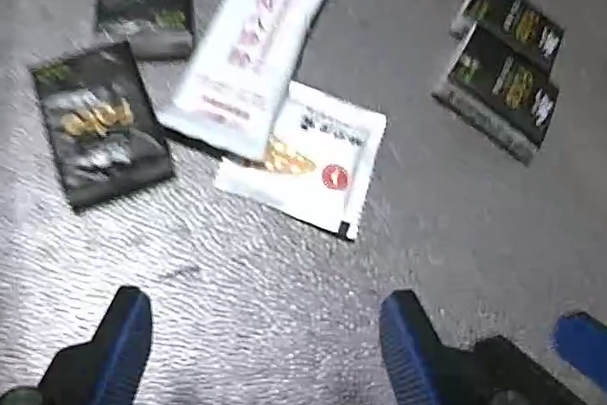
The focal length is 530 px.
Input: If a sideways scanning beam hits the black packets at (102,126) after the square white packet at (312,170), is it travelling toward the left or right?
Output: left
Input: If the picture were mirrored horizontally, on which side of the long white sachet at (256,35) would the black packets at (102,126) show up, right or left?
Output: right
